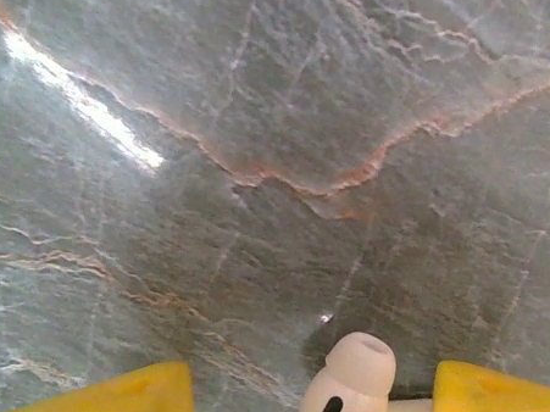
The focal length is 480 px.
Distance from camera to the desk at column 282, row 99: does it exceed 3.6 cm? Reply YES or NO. YES
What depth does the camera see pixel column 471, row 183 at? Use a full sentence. From the viewpoint of this photo, pixel column 471, row 183 is 8.0 cm away.
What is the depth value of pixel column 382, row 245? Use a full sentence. Measured from the camera, pixel column 382, row 245 is 8.6 cm away.
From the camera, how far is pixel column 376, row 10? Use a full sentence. The image puts pixel column 376, row 10 at a depth of 7.2 cm.
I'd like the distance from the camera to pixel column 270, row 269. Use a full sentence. Measured from the camera, pixel column 270, row 269 is 9.0 cm away.
